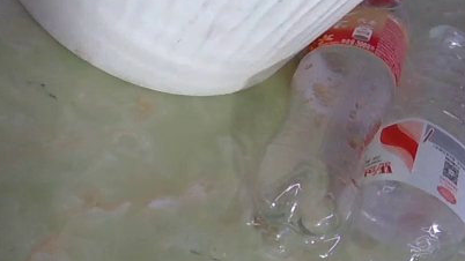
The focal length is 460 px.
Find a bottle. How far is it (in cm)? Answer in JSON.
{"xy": [348, 74], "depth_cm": 26.5}
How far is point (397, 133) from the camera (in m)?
0.257
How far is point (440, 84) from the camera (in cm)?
28.7
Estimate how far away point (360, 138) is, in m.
0.245
